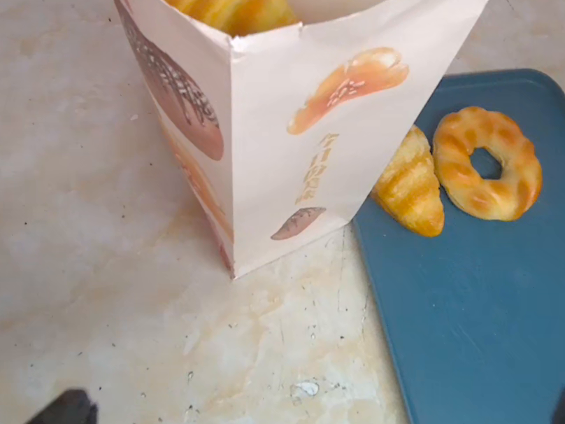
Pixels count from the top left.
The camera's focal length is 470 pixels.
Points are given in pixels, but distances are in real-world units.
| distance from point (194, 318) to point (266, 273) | 6.1 centimetres |
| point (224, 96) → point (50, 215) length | 27.2 centimetres |
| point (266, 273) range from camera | 38.0 centimetres |
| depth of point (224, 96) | 15.3 centimetres |
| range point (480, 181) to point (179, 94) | 30.4 centimetres |
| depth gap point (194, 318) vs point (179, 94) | 18.5 centimetres |
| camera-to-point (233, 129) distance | 16.7 centimetres |
